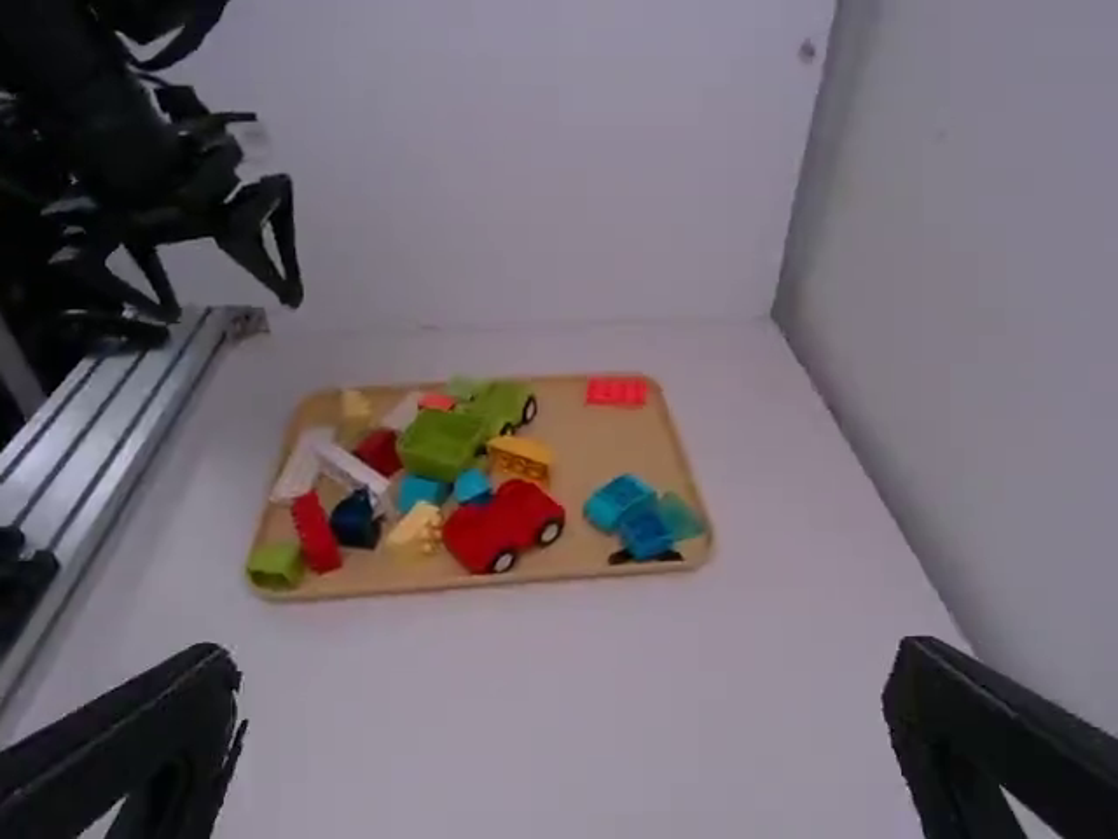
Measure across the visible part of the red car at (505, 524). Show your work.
Actual size: about 9.4 cm
Edges: (454, 556), (551, 497)
Size in the image = sqrt((551 - 454)^2 + (556 - 497)^2) = 114 px
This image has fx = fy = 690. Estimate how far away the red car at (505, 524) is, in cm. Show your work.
Distance = focal length * actual size / size in the image = 690 * 9.4 / 114 = 56.9 cm
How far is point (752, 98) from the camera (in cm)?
71.2
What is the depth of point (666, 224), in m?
0.790
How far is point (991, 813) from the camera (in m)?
0.080
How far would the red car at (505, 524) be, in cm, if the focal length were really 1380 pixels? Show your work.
Distance = focal length * actual size / size in the image = 1380 * 9.4 / 114 = 113.8 cm
